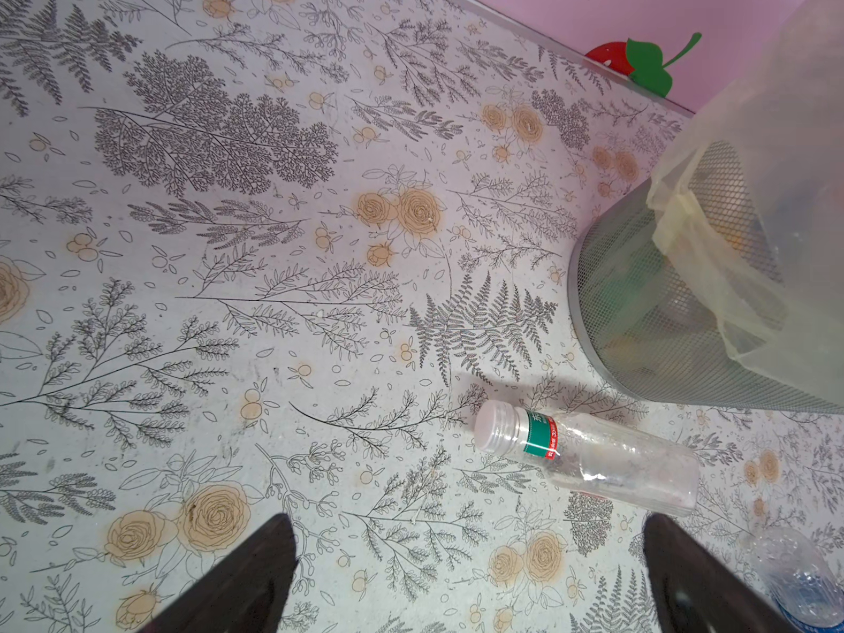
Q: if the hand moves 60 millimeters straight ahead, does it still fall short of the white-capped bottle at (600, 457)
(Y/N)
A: Y
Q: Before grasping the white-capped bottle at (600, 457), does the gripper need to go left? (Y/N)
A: N
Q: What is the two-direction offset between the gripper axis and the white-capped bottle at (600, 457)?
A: 98 millimeters to the right, 126 millimeters down
